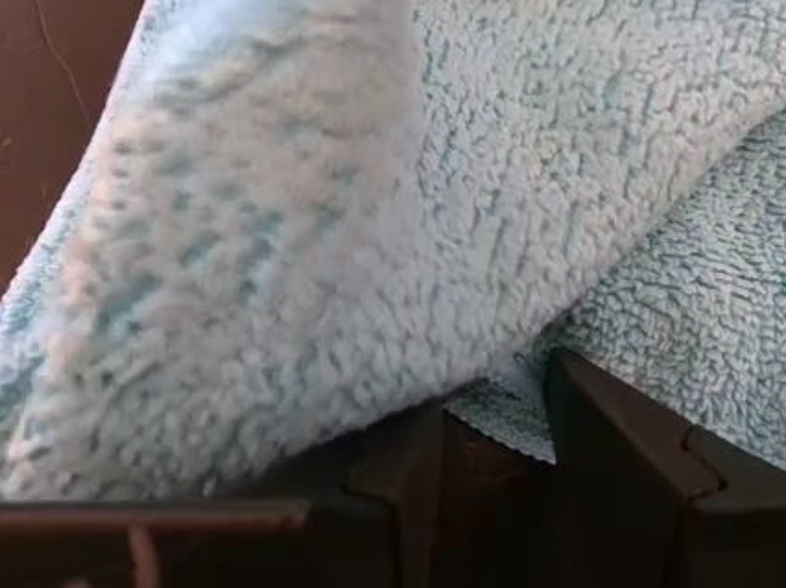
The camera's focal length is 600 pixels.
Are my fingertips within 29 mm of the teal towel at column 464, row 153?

no

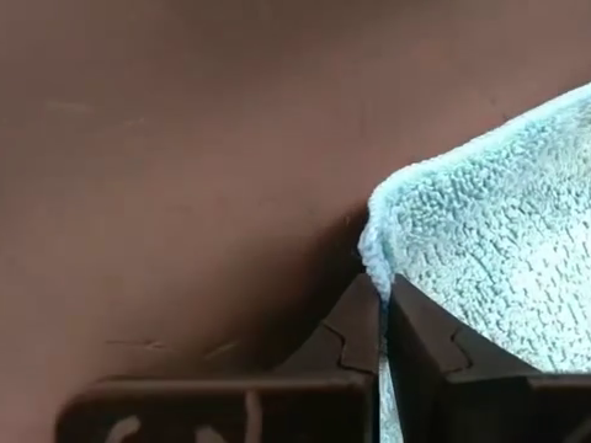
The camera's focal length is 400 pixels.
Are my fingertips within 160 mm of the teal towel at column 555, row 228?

yes

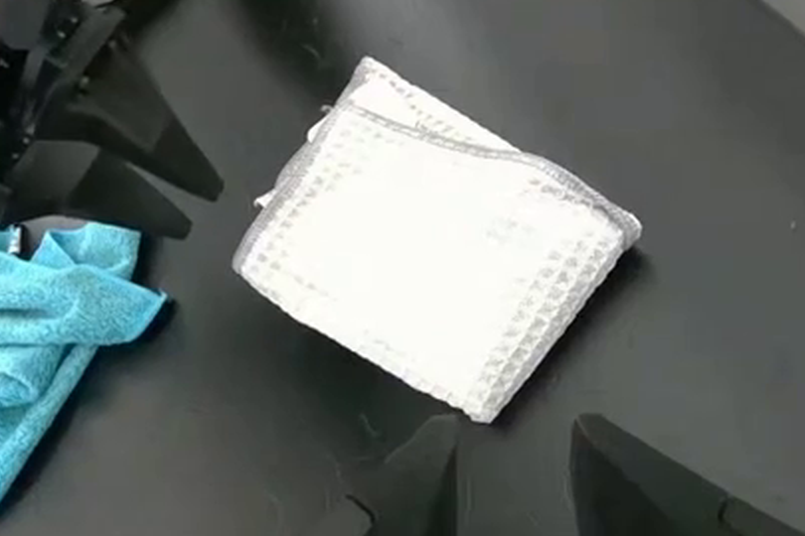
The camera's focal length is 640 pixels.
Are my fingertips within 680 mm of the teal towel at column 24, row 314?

yes

